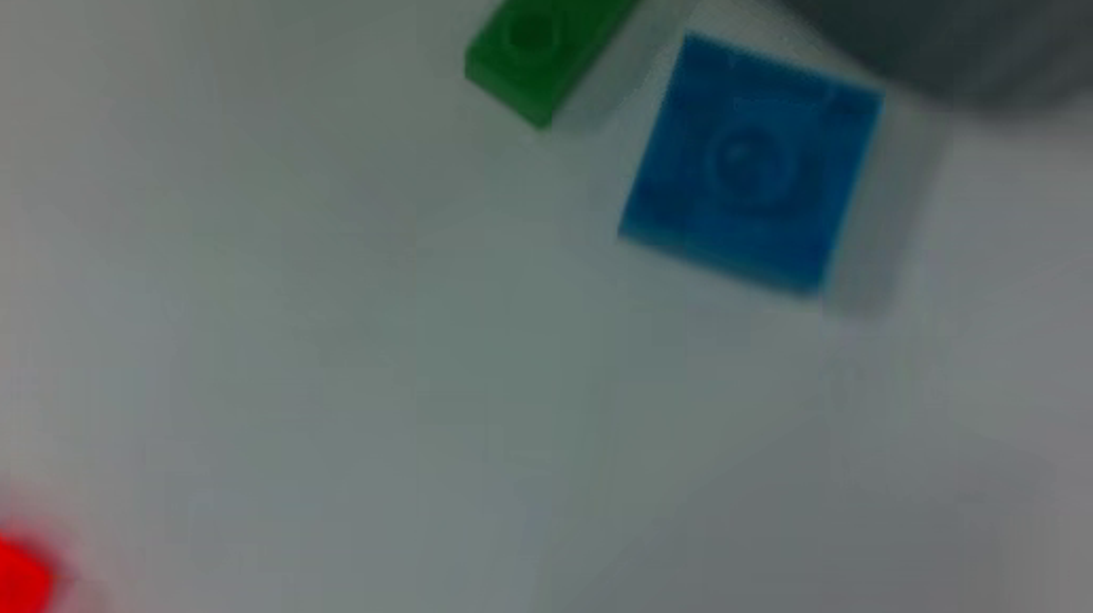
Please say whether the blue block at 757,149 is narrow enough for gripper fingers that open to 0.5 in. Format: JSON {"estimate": false}
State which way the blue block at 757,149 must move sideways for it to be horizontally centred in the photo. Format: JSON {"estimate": "left"}
